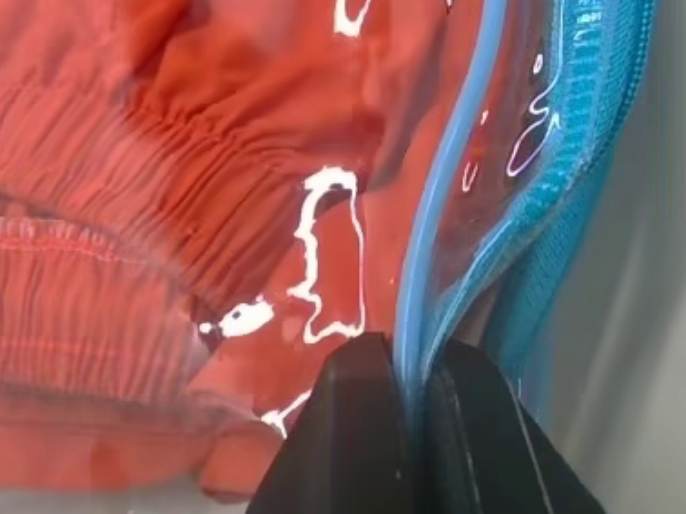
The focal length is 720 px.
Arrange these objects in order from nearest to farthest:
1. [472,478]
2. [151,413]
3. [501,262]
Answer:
[472,478], [501,262], [151,413]

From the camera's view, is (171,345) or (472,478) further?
(171,345)

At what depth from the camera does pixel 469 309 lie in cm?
9.3

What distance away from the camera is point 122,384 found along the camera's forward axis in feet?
0.433

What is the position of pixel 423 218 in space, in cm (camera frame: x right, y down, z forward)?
(1.0, -0.5, 9.4)

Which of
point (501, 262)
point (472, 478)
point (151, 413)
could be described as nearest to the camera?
point (472, 478)

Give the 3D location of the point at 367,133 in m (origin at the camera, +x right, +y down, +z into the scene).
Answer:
(0.004, -0.020, 0.122)

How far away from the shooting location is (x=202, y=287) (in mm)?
128

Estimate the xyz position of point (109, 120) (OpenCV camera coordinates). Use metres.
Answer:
(-0.045, -0.026, 0.140)

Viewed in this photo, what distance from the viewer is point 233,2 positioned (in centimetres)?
13.6

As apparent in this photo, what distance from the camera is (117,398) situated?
13.3 cm

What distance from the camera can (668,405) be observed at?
0.371 feet

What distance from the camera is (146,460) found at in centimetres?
13.4

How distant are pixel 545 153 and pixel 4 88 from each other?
0.367ft

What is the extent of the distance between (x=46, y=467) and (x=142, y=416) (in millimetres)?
24

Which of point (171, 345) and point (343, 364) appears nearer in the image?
point (343, 364)

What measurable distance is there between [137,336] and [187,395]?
14 mm

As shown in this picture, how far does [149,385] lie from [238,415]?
19mm

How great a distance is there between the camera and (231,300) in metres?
0.126

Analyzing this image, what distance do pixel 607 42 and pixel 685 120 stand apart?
2.9 cm

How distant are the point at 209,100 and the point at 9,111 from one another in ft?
0.147

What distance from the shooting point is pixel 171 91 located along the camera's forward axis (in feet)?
0.450

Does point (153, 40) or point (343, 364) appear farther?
point (153, 40)
